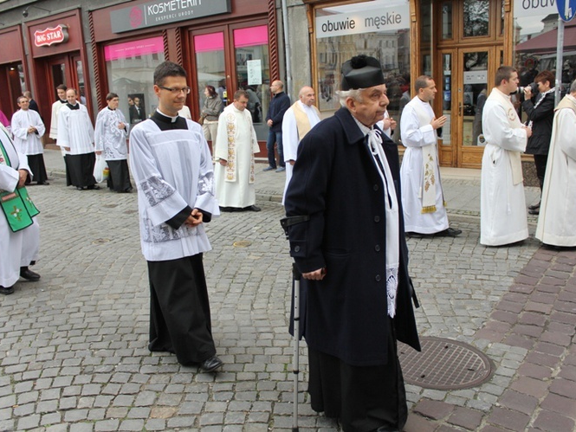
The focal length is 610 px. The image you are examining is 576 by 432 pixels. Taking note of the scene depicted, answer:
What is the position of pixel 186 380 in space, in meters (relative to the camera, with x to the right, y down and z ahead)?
(-0.69, 1.12, 4.10)

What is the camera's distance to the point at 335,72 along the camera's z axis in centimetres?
1327

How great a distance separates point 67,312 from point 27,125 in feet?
31.2

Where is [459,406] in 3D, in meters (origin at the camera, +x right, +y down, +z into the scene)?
(1.05, 1.17, 3.71)

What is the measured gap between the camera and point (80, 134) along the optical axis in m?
12.7

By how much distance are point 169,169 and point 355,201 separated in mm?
1556

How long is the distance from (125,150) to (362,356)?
32.1 feet

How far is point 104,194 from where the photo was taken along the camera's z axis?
12.0 meters

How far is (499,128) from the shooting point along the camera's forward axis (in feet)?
22.1

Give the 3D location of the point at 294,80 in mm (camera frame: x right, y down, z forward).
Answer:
(134, -3025, 13462)

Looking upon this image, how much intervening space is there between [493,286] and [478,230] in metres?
2.23

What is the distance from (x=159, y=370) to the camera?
4.24m

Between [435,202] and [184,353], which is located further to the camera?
[435,202]

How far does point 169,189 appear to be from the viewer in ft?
13.2

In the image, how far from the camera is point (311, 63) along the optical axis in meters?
13.2

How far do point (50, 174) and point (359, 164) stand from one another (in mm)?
13841

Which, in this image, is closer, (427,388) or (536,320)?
(427,388)

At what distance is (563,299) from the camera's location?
210 inches

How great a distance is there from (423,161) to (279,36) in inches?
276

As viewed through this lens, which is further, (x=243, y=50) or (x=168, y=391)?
(x=243, y=50)

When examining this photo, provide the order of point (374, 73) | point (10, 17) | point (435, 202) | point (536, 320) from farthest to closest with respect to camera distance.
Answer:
1. point (10, 17)
2. point (435, 202)
3. point (536, 320)
4. point (374, 73)

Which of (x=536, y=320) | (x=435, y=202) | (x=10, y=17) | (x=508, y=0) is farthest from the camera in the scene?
(x=10, y=17)

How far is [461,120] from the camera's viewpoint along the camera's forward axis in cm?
1168
